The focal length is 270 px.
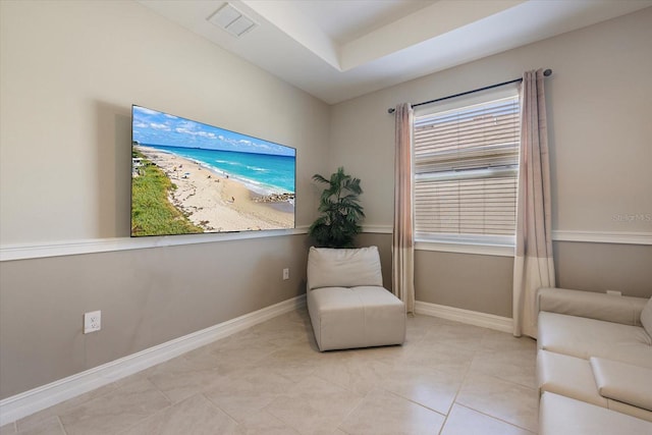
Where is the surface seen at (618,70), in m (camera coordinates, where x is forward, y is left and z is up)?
(2.08, -2.24, 1.12)

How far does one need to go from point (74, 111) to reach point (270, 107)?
5.35 ft

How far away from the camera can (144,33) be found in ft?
6.39

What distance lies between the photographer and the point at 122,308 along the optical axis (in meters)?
1.84

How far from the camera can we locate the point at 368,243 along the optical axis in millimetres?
3432

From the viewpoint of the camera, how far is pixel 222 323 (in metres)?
2.43

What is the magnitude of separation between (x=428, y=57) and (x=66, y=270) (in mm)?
3290

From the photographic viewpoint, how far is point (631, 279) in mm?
2037

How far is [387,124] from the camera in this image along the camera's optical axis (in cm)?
321

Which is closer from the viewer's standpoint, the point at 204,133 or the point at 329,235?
the point at 204,133

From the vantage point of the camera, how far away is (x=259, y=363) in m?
1.99

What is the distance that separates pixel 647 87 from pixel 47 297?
4.23m

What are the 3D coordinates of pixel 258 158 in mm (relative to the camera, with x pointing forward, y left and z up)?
(2570, 643, 560)

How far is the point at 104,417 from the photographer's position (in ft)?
4.80

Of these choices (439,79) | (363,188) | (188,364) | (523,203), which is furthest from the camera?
(363,188)

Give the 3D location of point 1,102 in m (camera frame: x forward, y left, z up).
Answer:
(1.41, 1.69, 0.60)

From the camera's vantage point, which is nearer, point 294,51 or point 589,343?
point 589,343

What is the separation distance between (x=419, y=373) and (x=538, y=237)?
153 centimetres

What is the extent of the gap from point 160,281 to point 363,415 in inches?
65.5

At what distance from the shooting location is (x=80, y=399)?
5.27ft

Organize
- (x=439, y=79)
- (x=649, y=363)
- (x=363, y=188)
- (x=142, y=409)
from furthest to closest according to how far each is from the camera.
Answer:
(x=363, y=188) → (x=439, y=79) → (x=142, y=409) → (x=649, y=363)

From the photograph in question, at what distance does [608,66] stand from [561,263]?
5.20 feet

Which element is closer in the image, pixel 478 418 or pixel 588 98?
pixel 478 418
